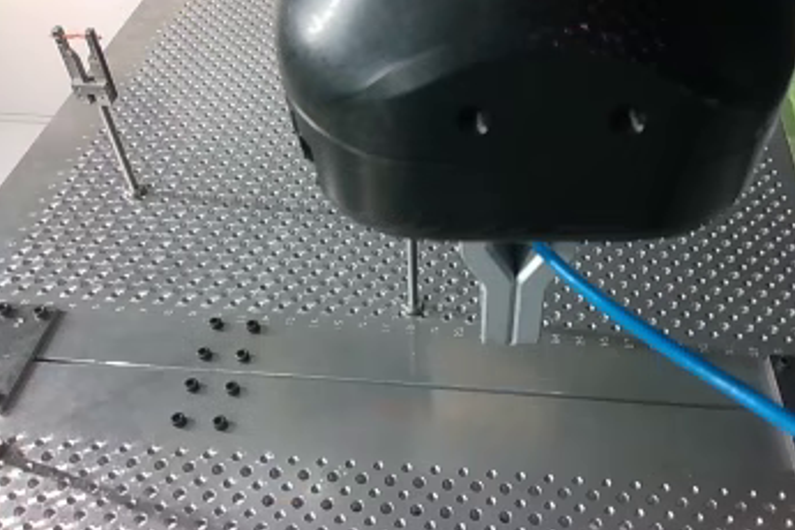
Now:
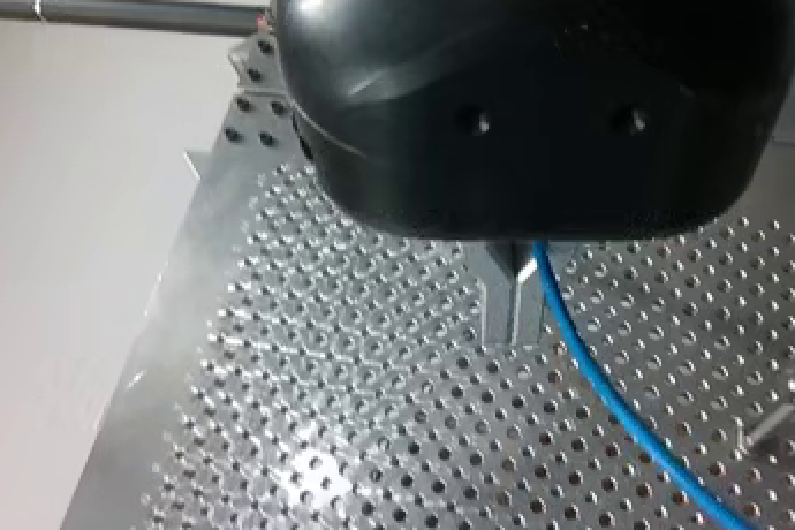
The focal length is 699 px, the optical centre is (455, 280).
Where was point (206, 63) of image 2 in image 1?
out of view
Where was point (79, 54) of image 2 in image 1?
out of view
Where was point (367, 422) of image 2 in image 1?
out of view
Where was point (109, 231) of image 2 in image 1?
out of view
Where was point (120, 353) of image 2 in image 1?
out of view
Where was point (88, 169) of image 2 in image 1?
out of view
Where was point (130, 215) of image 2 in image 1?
out of view
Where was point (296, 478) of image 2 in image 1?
out of view
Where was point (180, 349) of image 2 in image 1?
out of view
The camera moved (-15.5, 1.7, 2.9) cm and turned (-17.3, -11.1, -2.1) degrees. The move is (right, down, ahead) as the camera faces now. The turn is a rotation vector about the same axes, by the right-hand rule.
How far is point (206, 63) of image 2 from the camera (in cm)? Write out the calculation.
In image 1: out of view, so can't triangulate
Depth ~ 62.9 cm
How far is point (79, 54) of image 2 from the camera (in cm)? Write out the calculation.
In image 1: out of view, so can't triangulate
Depth ~ 65.7 cm
